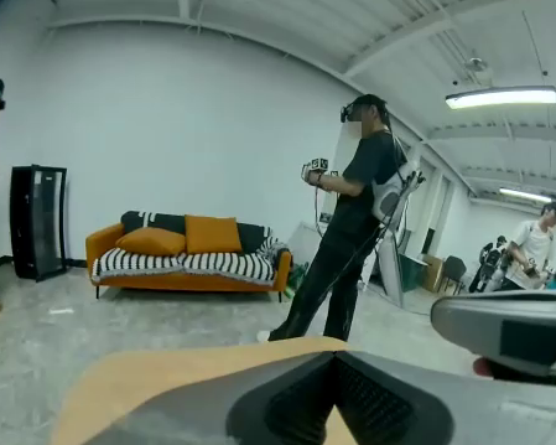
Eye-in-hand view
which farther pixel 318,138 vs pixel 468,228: pixel 468,228
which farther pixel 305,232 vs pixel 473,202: pixel 473,202
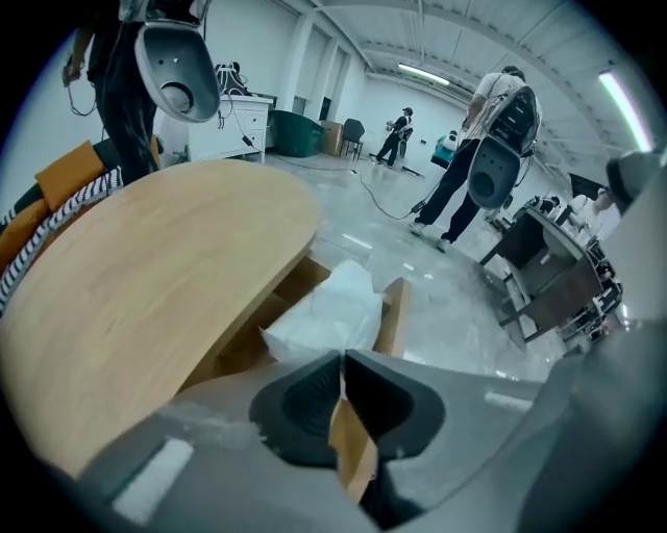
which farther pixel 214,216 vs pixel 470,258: pixel 470,258
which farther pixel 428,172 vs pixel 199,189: pixel 428,172
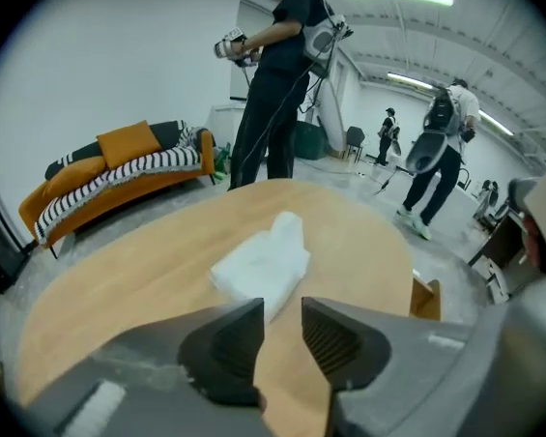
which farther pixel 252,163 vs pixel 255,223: pixel 252,163
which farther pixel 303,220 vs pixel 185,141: pixel 185,141
